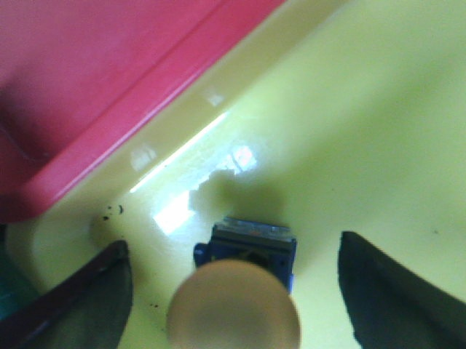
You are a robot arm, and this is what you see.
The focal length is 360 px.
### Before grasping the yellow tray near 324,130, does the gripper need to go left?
No

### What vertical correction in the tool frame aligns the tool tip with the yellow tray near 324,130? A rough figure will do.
Up 3 cm

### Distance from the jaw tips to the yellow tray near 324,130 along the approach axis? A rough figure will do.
About 5 cm

